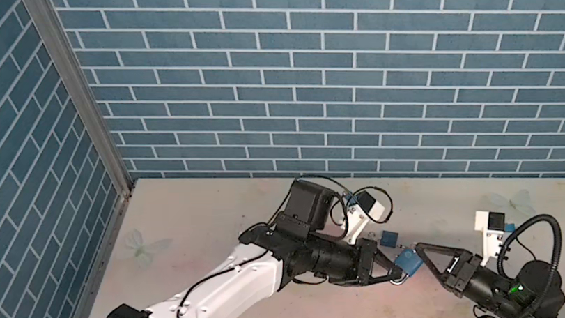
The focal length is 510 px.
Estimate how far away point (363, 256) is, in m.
0.751
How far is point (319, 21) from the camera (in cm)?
95.3
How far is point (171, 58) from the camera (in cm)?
101.9
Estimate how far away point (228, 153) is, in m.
1.204
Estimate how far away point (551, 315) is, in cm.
72.4
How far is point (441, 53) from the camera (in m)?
1.007
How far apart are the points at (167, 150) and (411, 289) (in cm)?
65.1
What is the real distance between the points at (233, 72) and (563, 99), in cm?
69.7
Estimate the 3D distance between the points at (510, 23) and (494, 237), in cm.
42.9
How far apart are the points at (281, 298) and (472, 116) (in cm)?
56.9
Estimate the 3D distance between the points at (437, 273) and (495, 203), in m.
0.467
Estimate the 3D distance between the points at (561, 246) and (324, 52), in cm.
60.1
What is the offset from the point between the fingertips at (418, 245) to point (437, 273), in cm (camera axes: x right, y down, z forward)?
2.6, 4.3, -3.4
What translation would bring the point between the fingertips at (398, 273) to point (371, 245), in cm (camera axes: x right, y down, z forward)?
-4.6, -4.8, -6.6
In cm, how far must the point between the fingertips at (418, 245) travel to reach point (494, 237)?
12.1
